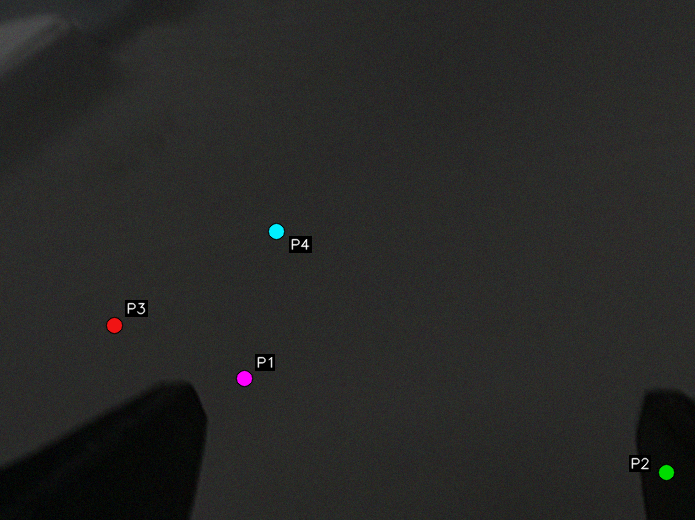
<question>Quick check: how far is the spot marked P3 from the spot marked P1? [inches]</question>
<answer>1.8 inches</answer>
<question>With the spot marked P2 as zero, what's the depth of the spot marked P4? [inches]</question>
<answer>8.1 inches</answer>
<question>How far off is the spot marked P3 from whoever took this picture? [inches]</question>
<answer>13.1 inches</answer>
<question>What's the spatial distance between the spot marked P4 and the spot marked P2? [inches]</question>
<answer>8.6 inches</answer>
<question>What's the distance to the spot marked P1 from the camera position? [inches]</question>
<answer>13.2 inches</answer>
